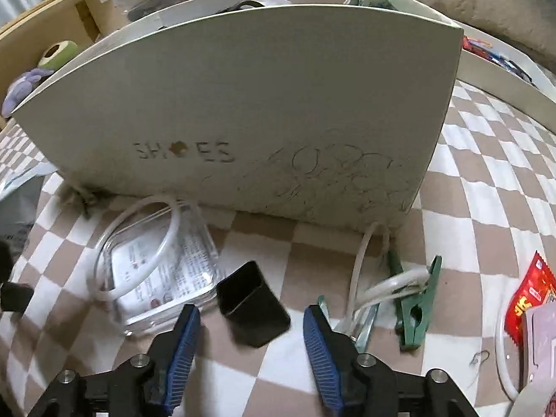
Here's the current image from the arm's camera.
Can the hand, opened 40 mm, get around the small black rectangular cap?
Answer: yes
Estimate the camera's range to the green clothespin. In millimeters, please. Roughly is fine. Number only.
Answer: 103
